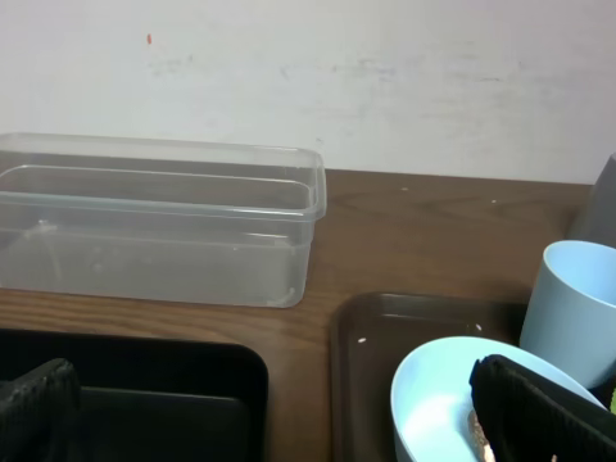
- distance from fingertips to the tub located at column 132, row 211: 23.8 cm.
- fingertips → the light-blue cup: 24.5 cm.
